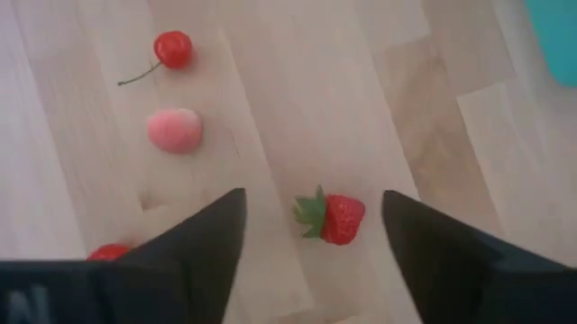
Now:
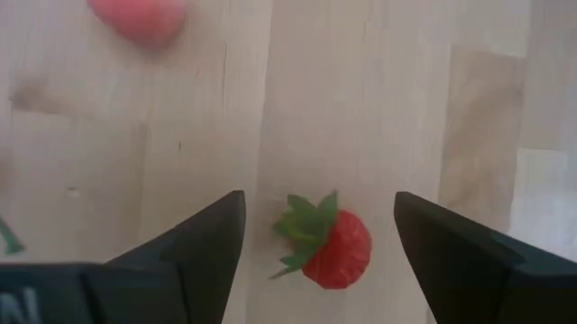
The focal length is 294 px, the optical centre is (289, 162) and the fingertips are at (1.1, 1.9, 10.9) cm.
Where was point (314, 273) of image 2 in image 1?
[328, 237]
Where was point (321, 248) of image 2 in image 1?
[325, 222]
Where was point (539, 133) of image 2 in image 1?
[469, 80]
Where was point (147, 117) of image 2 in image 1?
[204, 186]
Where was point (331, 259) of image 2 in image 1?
[332, 226]
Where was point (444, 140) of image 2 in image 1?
[393, 119]
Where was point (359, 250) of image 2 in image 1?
[346, 216]
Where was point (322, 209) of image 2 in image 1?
[318, 198]
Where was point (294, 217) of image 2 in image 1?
[302, 210]
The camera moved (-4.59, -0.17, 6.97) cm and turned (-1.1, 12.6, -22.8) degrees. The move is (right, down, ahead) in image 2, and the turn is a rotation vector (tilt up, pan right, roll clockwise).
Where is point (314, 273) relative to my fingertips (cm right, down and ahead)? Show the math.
Match in image 1: (328, 237)
Lens distortion: small
Corrected for the turn = (328, 237) rotated by (1.1, -12.6, 22.8) degrees = (234, 228)
Disparity in x = 234 - 314 = -80 px
Pixels from centre = 234 - 289 = -55 px
Depth = (focal length × move right - pixels from centre × move ahead) / disparity = (294 × (-4.59) - (-55) × 6.97) / (-80) = (-1349.46 - (-383.35)) / (-80) = -966.11 / (-80) = 12.1 cm
Right of the camera = (x - centre x) × depth / focal length = (314 - 289) × 12.1 / 294 = 1.0 cm
Down from the camera = (y - centre y) × depth / focal length = (273 - 162) × 12.1 / 294 = 4.6 cm
From the fingertips = (right, down, depth) - fingertips = (1.0, 4.6, 12.1) - (1.1, 1.9, 10.9) = (-0.1, 2.7, 1.2) cm
Would closing now pinch that exact spot? no
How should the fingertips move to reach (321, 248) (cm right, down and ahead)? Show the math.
Match in image 1: (325, 222)
Lens distortion: small
Corrected for the turn = (325, 222) rotated by (1.1, -12.6, 22.8) degrees = (237, 213)
Disparity in x = 237 - 321 = -84 px
Pixels from centre = 237 - 289 = -52 px
Depth = (focal length × move right - pixels from centre × move ahead) / disparity = (294 × (-4.59) - (-52) × 6.97) / (-84) = (-1349.46 - (-362.44)) / (-84) = -987.02 / (-84) = 11.8 cm
Right of the camera = (x - centre x) × depth / focal length = (321 - 289) × 11.8 / 294 = 1.3 cm
Down from the camera = (y - centre y) × depth / focal length = (248 - 162) × 11.8 / 294 = 3.5 cm
From the fingertips = (right, down, depth) - fingertips = (1.3, 3.5, 11.8) - (1.1, 1.9, 10.9) = (0.2, 1.6, 0.9) cm
Would closing now pinch that exact spot? no
